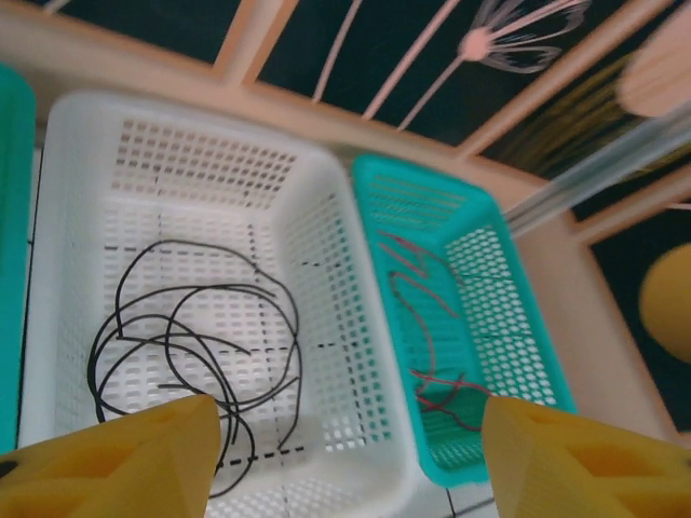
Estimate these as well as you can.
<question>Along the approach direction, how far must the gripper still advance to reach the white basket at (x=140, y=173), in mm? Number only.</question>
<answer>326</answer>
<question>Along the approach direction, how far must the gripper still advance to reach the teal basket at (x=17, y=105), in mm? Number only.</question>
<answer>248</answer>
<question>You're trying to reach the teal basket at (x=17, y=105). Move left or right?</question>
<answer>left</answer>
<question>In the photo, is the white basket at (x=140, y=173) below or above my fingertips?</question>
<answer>above</answer>
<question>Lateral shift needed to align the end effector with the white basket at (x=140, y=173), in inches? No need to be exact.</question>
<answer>left by 8</answer>
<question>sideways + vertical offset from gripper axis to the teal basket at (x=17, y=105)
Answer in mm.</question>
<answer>left by 234, up by 38</answer>
